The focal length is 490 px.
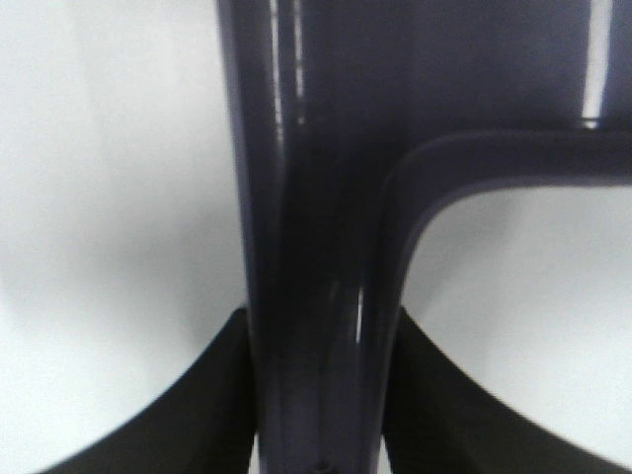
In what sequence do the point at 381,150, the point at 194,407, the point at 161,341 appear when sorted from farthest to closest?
1. the point at 161,341
2. the point at 381,150
3. the point at 194,407

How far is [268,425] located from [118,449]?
0.068 metres

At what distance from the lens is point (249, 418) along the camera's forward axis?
0.103 meters

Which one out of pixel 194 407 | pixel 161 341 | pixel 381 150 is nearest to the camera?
pixel 194 407

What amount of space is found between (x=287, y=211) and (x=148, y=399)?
7.3 centimetres

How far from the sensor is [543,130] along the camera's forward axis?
10.1 centimetres

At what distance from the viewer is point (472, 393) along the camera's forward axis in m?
0.080

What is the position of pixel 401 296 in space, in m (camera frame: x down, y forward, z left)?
(0.020, 0.119, -0.021)

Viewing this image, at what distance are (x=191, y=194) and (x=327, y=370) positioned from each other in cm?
5.5

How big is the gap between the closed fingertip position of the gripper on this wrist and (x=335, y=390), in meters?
0.014

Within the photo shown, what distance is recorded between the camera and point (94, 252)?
0.114m

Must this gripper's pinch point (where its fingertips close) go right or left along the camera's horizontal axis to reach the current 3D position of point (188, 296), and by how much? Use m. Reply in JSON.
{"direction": "left", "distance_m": 0.031}

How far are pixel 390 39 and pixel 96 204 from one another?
0.235 ft

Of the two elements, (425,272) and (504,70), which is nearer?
(504,70)

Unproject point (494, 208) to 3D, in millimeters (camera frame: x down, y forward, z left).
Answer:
(-2, 112, -41)

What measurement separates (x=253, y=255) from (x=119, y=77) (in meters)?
0.046

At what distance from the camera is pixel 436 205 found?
108 millimetres

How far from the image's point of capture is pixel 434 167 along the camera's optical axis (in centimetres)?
10.3

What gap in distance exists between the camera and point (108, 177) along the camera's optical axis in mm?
106

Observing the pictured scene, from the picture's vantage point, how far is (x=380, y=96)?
0.313ft

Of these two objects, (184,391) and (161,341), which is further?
(161,341)

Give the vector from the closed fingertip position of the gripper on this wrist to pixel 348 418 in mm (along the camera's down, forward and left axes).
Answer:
(21, 7, -9)

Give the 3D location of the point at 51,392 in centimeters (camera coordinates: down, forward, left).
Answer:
(4.9, 13.5, 7.2)

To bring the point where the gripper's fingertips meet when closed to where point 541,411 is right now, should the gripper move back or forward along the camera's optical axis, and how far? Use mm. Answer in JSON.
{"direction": "forward", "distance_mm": 26}

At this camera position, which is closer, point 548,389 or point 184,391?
point 184,391

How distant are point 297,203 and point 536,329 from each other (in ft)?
0.252

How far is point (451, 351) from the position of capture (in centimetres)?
13.4
